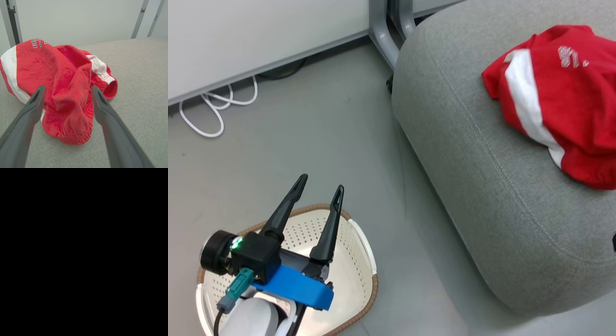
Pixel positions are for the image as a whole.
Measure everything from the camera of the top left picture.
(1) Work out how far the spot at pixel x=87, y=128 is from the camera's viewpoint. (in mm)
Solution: 158 millimeters.
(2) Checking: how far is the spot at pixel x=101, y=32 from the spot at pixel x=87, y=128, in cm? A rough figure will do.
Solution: 92 centimeters.
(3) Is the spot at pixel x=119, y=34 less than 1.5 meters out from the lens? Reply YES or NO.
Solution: YES.
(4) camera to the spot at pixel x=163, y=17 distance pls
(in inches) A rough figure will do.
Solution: 37 inches.
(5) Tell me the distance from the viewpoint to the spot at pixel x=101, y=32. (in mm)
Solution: 931 millimeters.
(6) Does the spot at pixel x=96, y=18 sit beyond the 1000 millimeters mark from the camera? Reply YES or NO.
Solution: NO.
